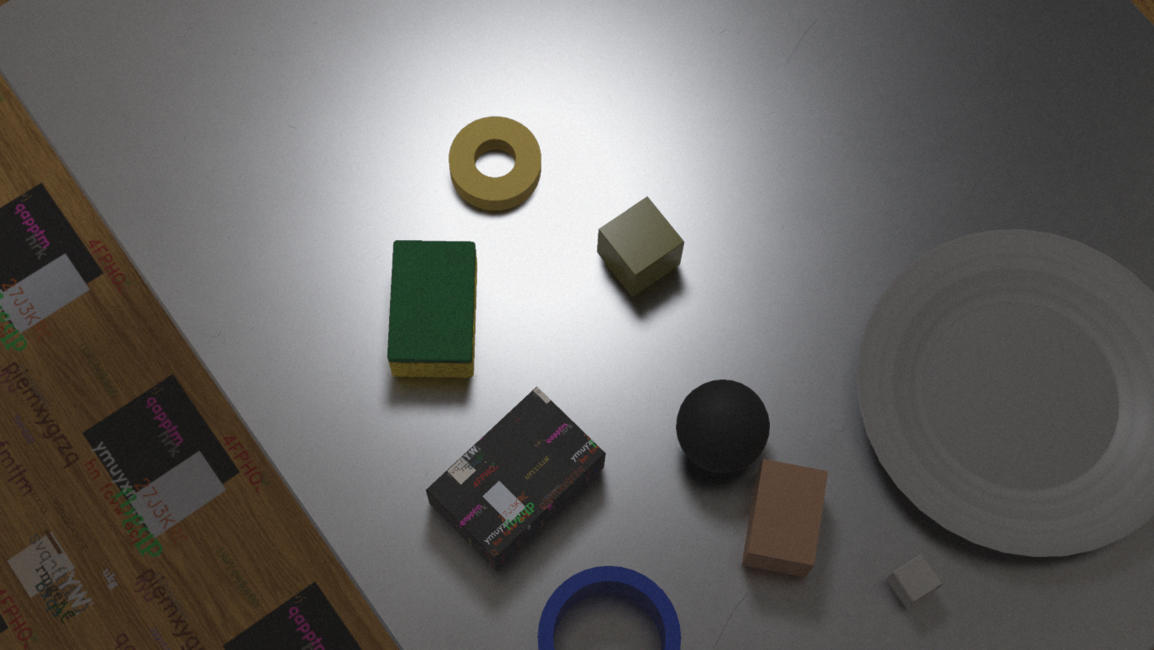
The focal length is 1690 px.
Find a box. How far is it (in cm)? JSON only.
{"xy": [516, 478], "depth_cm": 118.4}
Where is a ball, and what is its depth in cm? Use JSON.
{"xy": [723, 426], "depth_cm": 117.3}
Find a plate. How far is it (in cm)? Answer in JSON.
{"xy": [1015, 392], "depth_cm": 125.0}
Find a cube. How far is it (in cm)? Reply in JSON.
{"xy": [640, 246], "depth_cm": 124.0}
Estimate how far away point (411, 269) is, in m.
1.236
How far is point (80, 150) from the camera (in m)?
1.308
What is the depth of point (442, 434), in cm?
123.6
